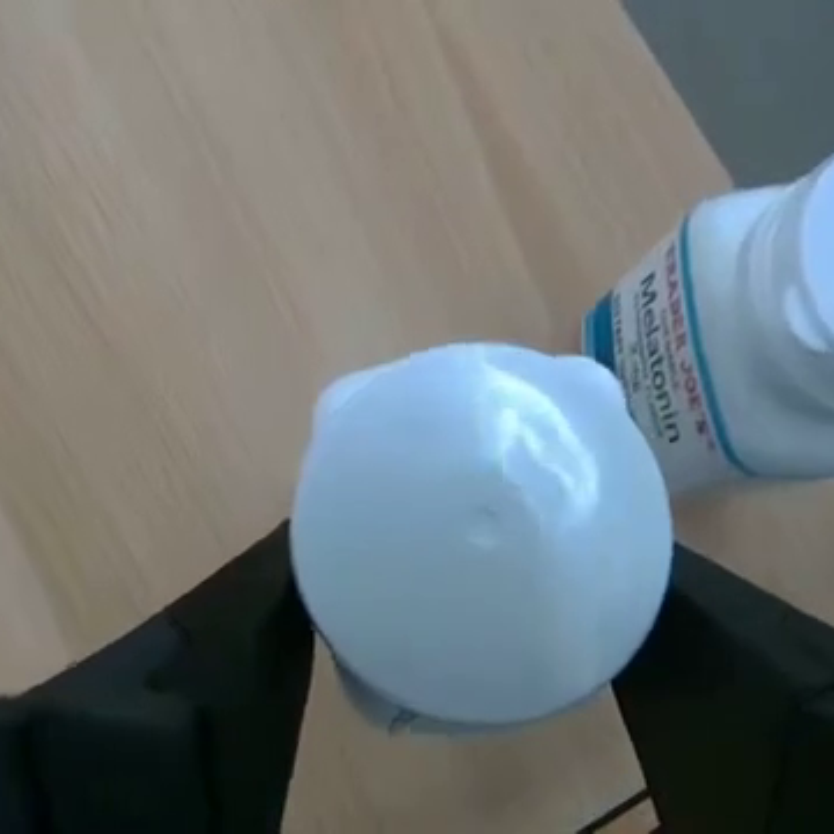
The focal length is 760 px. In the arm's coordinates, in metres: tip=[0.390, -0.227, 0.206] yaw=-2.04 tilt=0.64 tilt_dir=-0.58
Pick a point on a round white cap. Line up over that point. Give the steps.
Round white cap: at (478, 557)
Where the gripper would land: (452, 550)
Offset right in the picture ≈ -0.004 m
Offset up in the picture ≈ -0.004 m
Picture right, in the arm's axes = (cos(yaw), sin(yaw)) = (cos(-2.04), sin(-2.04)) = (-0.452, -0.892)
Picture up, in the arm's axes = (-sin(yaw), cos(yaw)) = (0.892, -0.452)
Move = offset right × picture right + offset up × picture up = -0.004 × (-0.452, -0.892) + (-0.004) × (0.892, -0.452) = (-0.002, 0.005) m
Goal = tip + move = (0.390, -0.227) + (-0.002, 0.005) = (0.388, -0.222) m
Length of the move = √((-0.002)² + 0.005²) = 0.005 m
Lined up before the move (within 0.02 m)? 0.005 < 0.02, so yes
